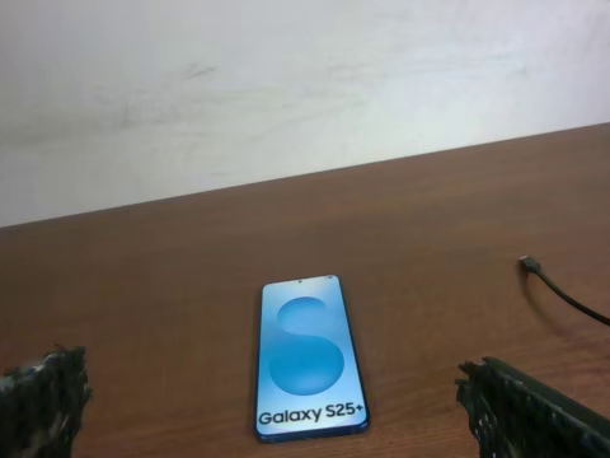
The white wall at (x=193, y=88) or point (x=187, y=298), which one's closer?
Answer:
point (x=187, y=298)
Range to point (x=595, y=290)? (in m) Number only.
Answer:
0.348
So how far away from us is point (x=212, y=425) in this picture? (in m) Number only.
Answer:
0.276
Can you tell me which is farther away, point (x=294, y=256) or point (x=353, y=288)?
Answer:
point (x=294, y=256)
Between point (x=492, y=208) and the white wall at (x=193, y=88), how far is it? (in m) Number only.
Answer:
0.405
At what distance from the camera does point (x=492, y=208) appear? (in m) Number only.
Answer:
0.479
